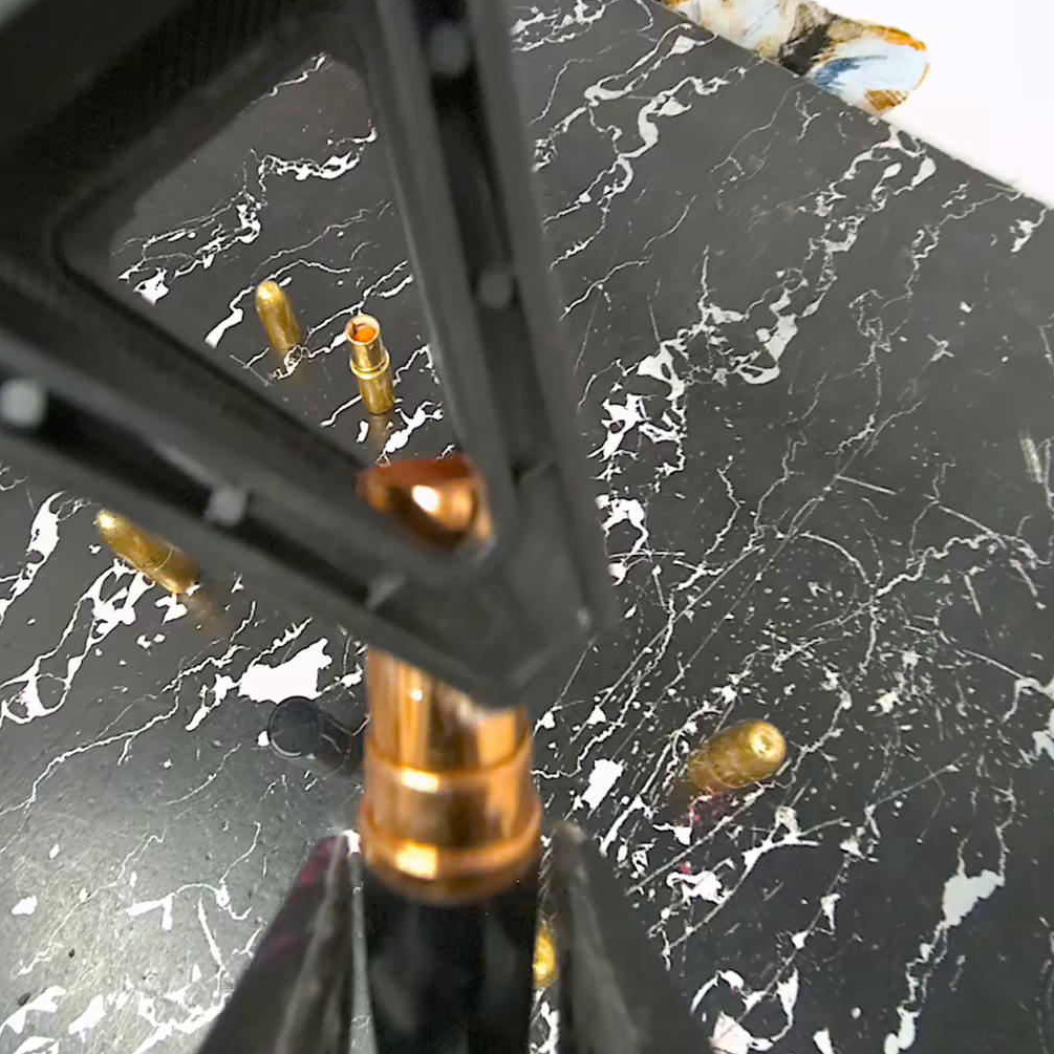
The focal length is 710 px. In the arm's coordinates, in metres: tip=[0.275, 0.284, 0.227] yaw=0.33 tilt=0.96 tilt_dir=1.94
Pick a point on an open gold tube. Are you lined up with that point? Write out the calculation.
Open gold tube: at (370, 365)
Spot straight below the gripper: (459, 868)
Error right in the picture ≈ -0.053 m
Error up in the picture ≈ 0.205 m
Picture right, in the arm's axes = (cos(yaw), sin(yaw)) = (cos(0.33), sin(0.33)) = (0.946, 0.324)
Picture up, in the arm's axes = (-sin(yaw), cos(yaw)) = (-0.324, 0.946)
Move = error right · picture right + error up · picture up = -0.053 · (0.946, 0.324) + 0.205 · (-0.324, 0.946) = (-0.117, 0.177) m
Target = tip + move = (0.275, 0.284) + (-0.117, 0.177) = (0.158, 0.461) m
Length of the move = √((-0.117)² + 0.177²) = 0.212 m
Lined up (within 0.02 m)? 0.212 ≥ 0.02, so no
